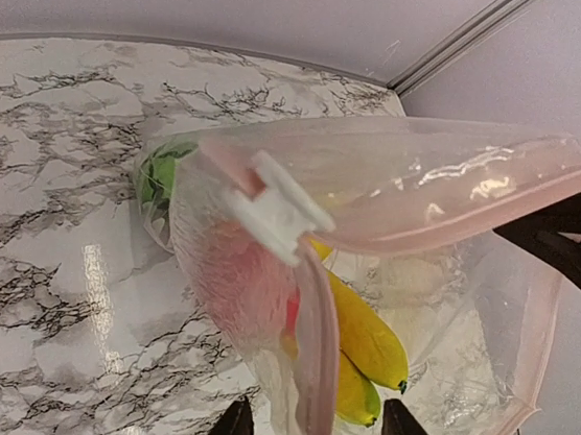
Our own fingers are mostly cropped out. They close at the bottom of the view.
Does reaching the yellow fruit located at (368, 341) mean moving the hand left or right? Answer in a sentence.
To line up with the yellow fruit located at (368, 341), the gripper must shift right.
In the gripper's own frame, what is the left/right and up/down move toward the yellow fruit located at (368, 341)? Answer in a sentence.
To line the gripper up with the yellow fruit located at (368, 341) in its own frame, it should move 31 mm right and 55 mm down.
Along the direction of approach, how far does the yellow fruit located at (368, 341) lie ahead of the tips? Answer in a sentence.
The approach depth from the fingertips to the yellow fruit located at (368, 341) is about 94 mm.
